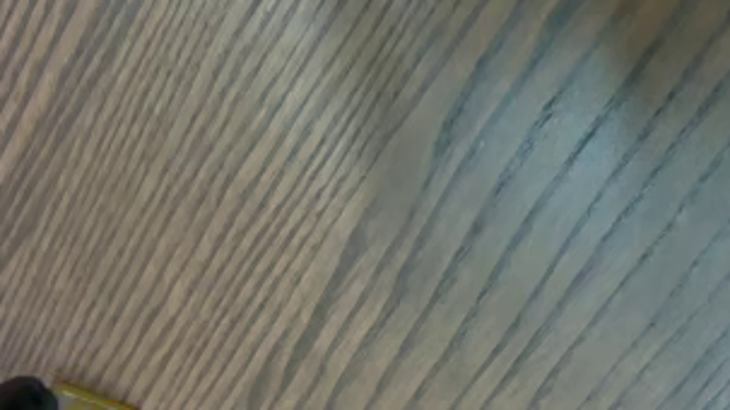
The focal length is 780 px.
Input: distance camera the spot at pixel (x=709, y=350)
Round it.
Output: about 20 centimetres
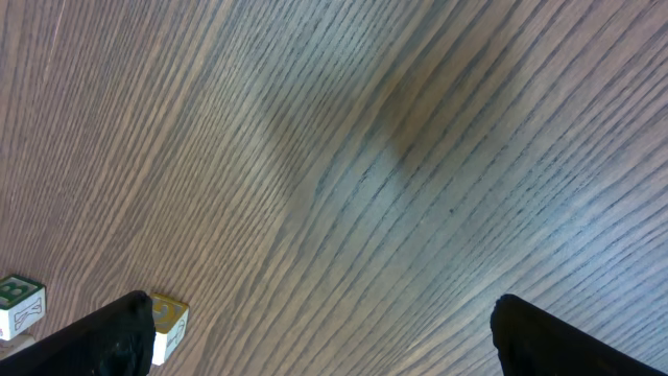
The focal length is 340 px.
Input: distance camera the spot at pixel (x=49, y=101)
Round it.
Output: about 21 centimetres
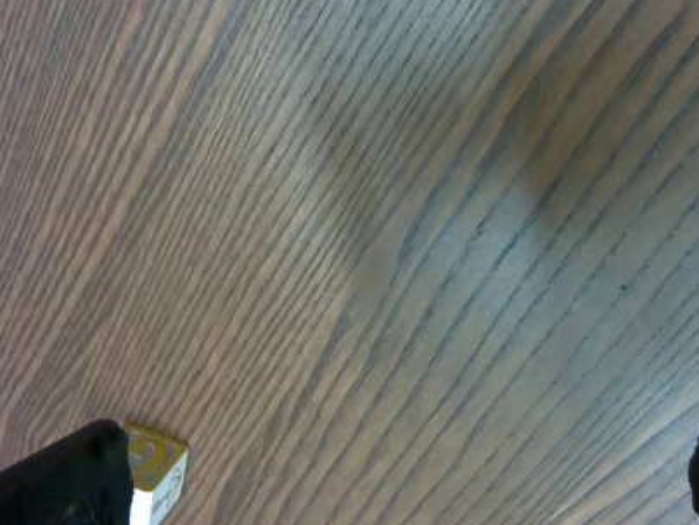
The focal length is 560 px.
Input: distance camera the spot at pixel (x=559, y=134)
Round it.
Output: about 17 centimetres
